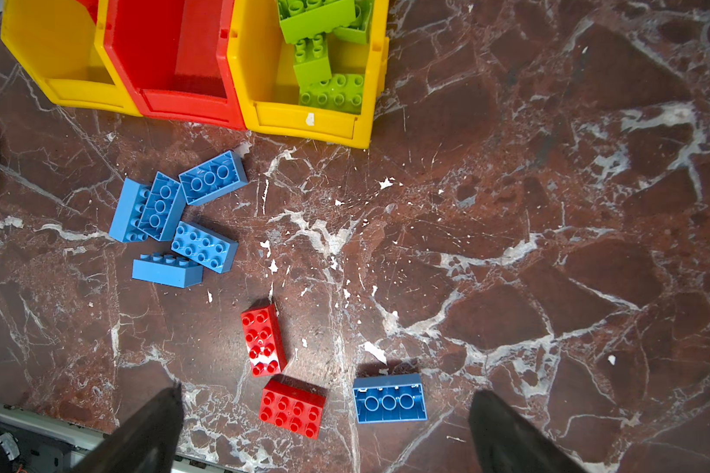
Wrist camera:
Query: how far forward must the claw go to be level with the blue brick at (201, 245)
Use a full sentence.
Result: Looking down the gripper's axis, the fingertips are behind the blue brick at (201, 245) by 8.4 inches.
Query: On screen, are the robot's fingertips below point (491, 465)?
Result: No.
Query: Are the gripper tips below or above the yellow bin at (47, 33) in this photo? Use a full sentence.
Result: The gripper tips appear below the yellow bin at (47, 33) in the photo.
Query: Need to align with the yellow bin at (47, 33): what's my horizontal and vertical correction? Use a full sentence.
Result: The lateral and vertical move bringing the gripper in line with the yellow bin at (47, 33) is 11.2 inches left and 5.0 inches up.
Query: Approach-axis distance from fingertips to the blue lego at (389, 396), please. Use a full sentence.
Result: The approach-axis offset between the TCP and the blue lego at (389, 396) is 4.9 inches.
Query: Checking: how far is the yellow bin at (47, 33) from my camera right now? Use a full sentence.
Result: From the lens, the yellow bin at (47, 33) is about 12.2 inches away.
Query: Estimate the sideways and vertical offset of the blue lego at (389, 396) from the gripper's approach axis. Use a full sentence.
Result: Aligning the claw with the blue lego at (389, 396) in the gripper's own frame takes 2.6 inches right and 6.6 inches down.
